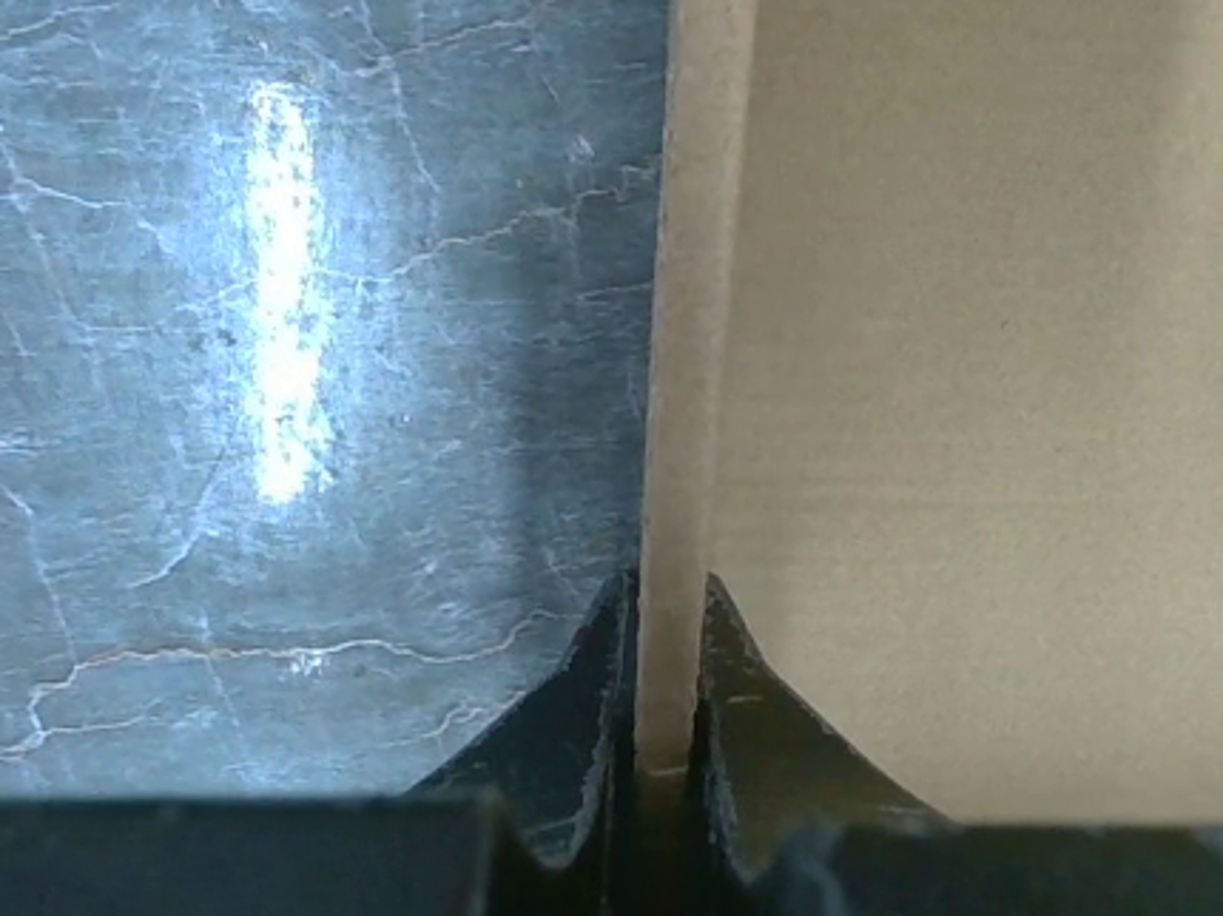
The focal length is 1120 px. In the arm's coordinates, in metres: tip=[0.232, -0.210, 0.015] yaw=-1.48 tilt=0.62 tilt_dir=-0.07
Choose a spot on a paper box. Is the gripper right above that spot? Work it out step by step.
Paper box: at (1119, 345)
Where the gripper would land: (662, 591)
Offset right in the picture ≈ 0.060 m
Offset up in the picture ≈ 0.034 m
Picture right, in the arm's axes = (cos(yaw), sin(yaw)) = (cos(-1.48), sin(-1.48)) = (0.091, -0.996)
Picture up, in the arm's axes = (-sin(yaw), cos(yaw)) = (0.996, 0.091)
Move = offset right × picture right + offset up × picture up = 0.060 × (0.091, -0.996) + 0.034 × (0.996, 0.091) = (0.039, -0.057) m
Goal = tip + move = (0.232, -0.210) + (0.039, -0.057) = (0.271, -0.267) m
Length of the move = √(0.039² + (-0.057)²) = 0.069 m
Lined up (within 0.02 m)? 0.069 ≥ 0.02, so no
